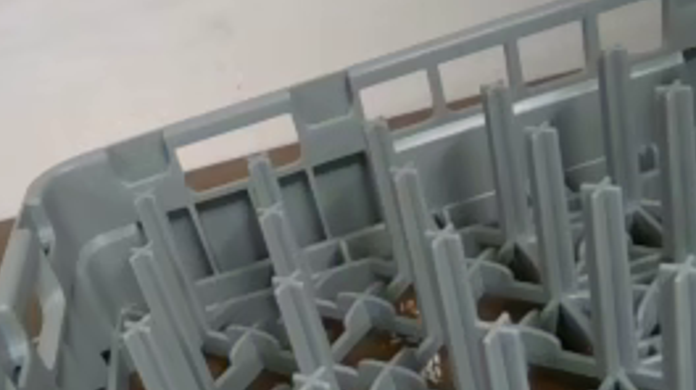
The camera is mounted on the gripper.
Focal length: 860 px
- Which of the two, the spot at pixel (644, 296) or the spot at pixel (320, 156), is further from the camera?
- The spot at pixel (320, 156).
- How far is it from the spot at pixel (254, 341) over to the spot at pixel (689, 388)?
- Approximately 19 centimeters.
- What's the camera's distance to the spot at pixel (98, 204)?
- Approximately 41 centimeters.
- Tell me the distance between the spot at pixel (560, 285) and the spot at pixel (98, 204).
- Approximately 22 centimeters.
- The spot at pixel (491, 164) is less than 51 centimeters from camera, true? True or false?
- True.
- does the spot at pixel (560, 285) sit further than 50 centimeters away from the lens
True or false?
- False.
